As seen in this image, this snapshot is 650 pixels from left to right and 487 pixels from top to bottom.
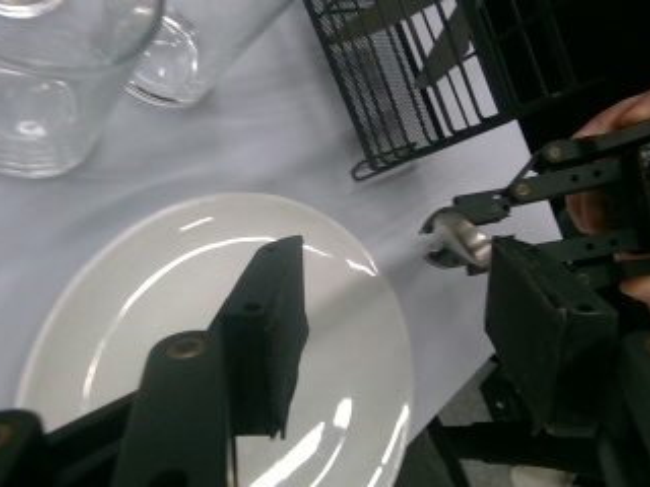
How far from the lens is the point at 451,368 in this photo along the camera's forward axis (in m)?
0.34

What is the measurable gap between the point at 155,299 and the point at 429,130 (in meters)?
0.26

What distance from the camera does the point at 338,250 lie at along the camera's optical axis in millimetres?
272

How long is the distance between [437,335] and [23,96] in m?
0.30

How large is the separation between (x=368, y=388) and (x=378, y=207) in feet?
0.42

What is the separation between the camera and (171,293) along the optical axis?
21.8 cm

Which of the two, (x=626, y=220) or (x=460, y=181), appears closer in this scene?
(x=626, y=220)

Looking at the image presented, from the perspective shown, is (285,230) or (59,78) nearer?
(59,78)

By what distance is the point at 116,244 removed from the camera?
19.5 cm

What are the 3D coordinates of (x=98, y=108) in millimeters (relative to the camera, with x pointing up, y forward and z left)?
(45, 151, 75)

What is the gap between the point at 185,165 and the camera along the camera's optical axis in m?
0.24

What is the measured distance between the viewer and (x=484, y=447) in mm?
617

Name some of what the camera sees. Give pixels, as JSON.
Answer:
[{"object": "black wire cutlery rack", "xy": [411, 92]}]

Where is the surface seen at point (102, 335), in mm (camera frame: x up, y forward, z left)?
(-40, 196, 96)

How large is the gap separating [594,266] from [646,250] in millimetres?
23

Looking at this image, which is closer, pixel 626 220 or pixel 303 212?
pixel 626 220

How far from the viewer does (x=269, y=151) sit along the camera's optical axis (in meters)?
0.28

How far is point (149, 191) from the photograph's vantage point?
232mm
